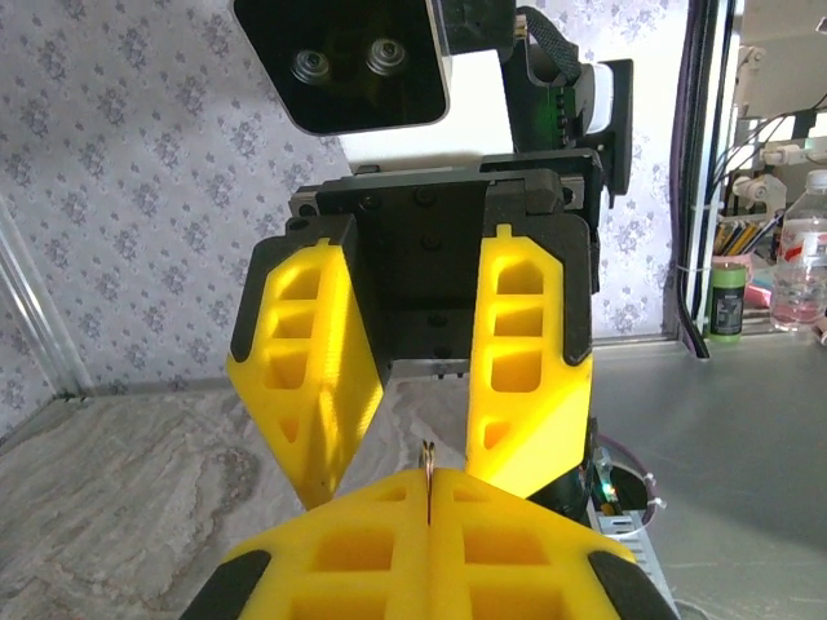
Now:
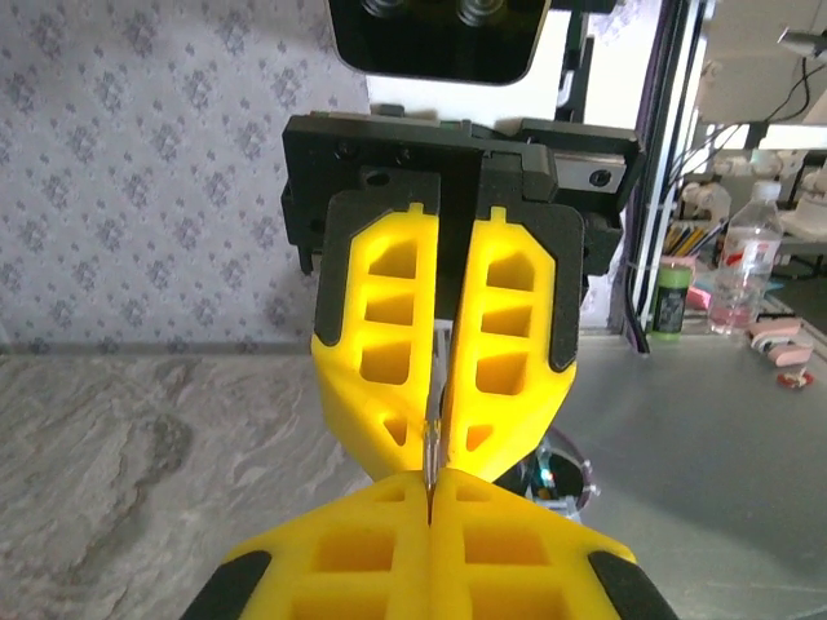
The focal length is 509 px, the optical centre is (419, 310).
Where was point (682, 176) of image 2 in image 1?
[728, 174]
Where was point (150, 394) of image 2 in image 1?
[219, 427]
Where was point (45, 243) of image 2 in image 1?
[119, 292]
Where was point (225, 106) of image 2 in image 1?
[270, 152]
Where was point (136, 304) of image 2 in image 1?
[201, 342]
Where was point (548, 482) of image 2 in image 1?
[611, 496]
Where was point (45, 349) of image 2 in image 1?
[123, 390]
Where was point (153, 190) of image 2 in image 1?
[210, 235]
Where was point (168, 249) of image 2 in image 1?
[227, 289]
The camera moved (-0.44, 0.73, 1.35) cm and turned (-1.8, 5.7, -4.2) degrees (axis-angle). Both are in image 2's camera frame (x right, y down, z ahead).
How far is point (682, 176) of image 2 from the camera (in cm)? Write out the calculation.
Match in image 1: (728, 174)
Lens distortion: small
With the camera's turn undone = (728, 174) rotated by (1.8, -5.7, 4.2) degrees = (674, 185)
Shift in y = 185 - 176 = 9 px, too small to triangulate
Depth ≈ 65.2 cm
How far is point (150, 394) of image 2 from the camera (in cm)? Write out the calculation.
Match in image 1: (219, 427)
Lens distortion: small
With the camera's turn undone = (219, 427) rotated by (1.8, -5.7, 4.2) degrees = (152, 398)
Shift in y = 398 - 394 = 4 px, too small to triangulate
Depth ≈ 66.2 cm
